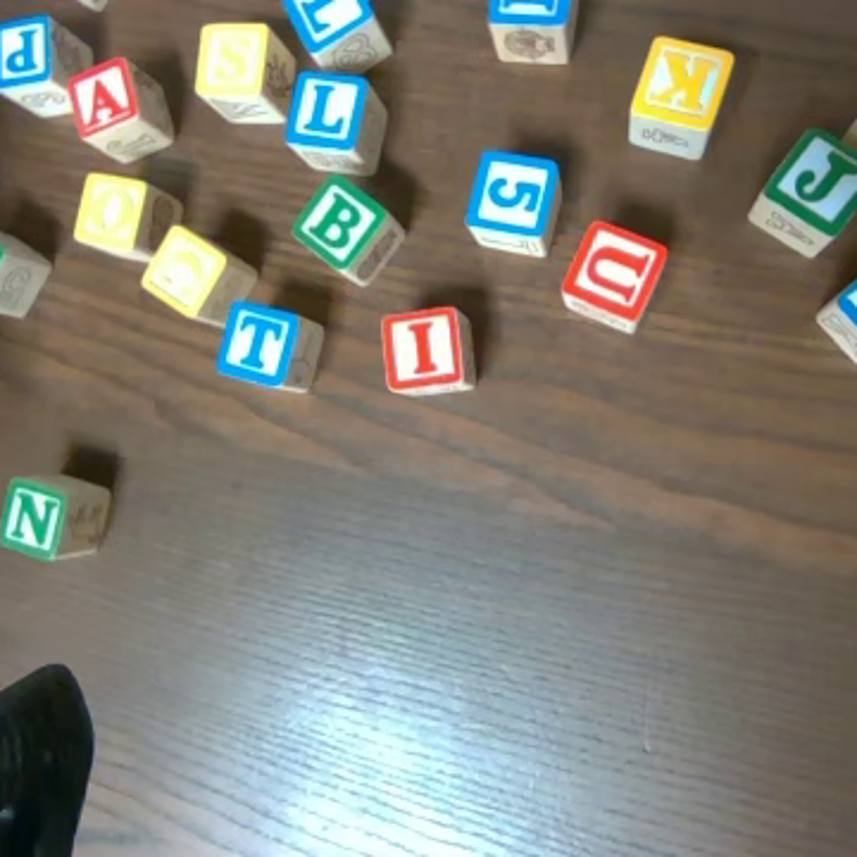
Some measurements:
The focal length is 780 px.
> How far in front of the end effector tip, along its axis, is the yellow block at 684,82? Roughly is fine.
That'd be 23 cm.
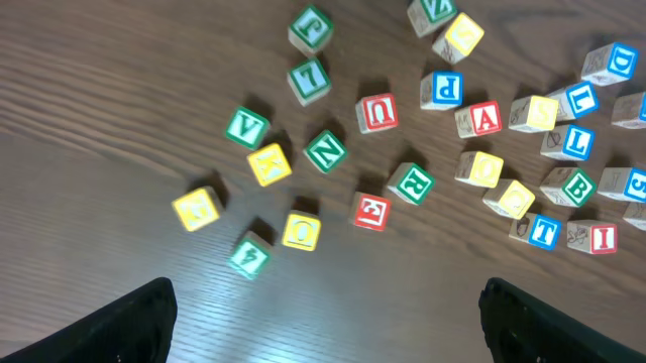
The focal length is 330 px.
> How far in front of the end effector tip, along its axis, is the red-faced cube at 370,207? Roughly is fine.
That'd be 19 cm.
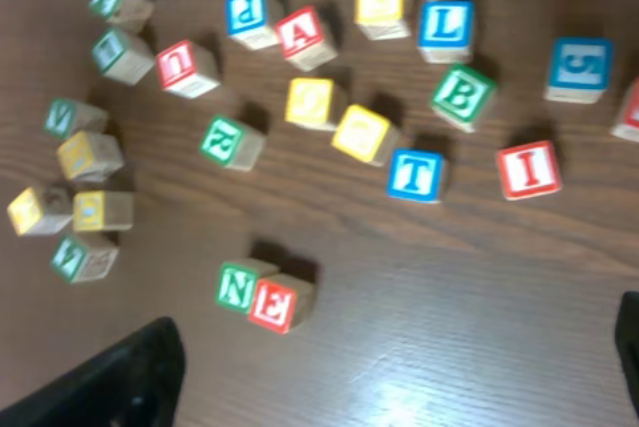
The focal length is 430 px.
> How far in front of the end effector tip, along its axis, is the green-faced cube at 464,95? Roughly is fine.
That'd be 19 cm.
